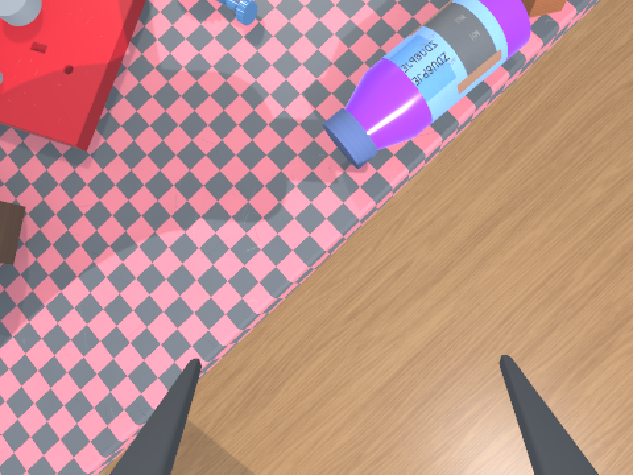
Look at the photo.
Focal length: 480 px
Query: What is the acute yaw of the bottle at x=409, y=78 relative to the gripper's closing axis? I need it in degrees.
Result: 39 degrees.
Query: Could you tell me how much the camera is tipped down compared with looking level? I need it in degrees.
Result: 77 degrees.
